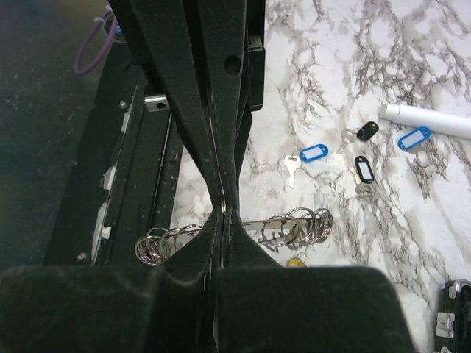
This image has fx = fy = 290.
Where should a highlight box go to cover the blue-tagged key at (311,154), right or left?
A) right B) left
=> A
Would the blue-tagged key at (311,154) be on the right or left hand side of a person looking over the camera's shoulder?
A) left B) right
=> B
